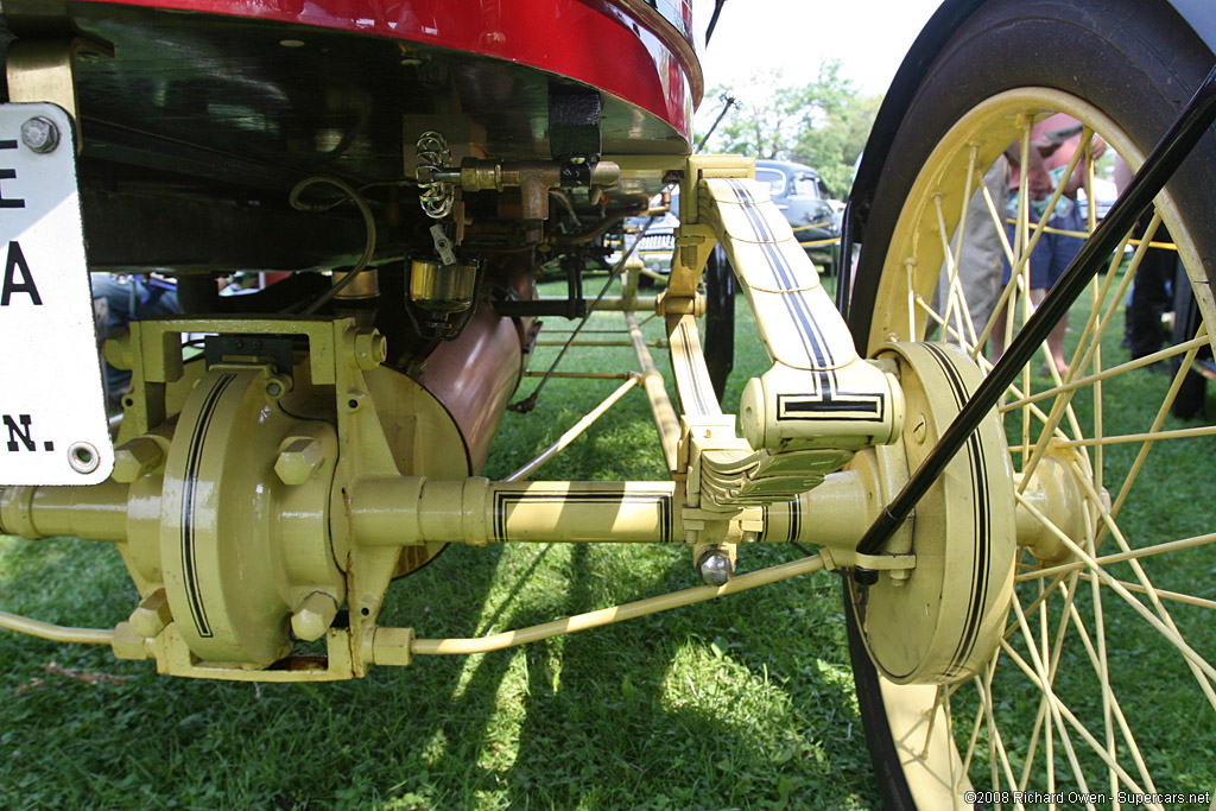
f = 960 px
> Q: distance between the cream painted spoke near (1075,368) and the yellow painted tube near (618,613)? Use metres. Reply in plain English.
The real-world distance between the cream painted spoke near (1075,368) and the yellow painted tube near (618,613) is approximately 0.536m.
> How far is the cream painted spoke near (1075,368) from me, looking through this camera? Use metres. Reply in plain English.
From the viewpoint of this photo, the cream painted spoke near (1075,368) is 0.968m away.
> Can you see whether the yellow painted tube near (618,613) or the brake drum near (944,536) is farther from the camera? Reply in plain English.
For the yellow painted tube near (618,613) versus the brake drum near (944,536), the deeper object is the yellow painted tube.
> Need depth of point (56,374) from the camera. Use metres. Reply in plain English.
The depth at point (56,374) is 0.705m.
